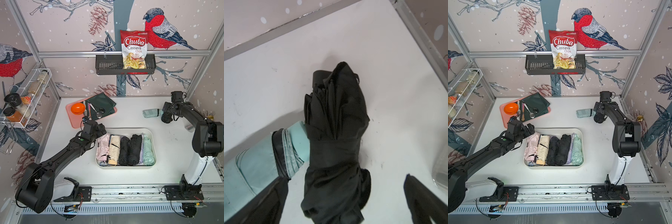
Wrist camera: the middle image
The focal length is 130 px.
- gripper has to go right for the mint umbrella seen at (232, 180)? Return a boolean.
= False
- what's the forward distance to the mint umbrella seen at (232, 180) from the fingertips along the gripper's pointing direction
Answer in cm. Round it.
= 4
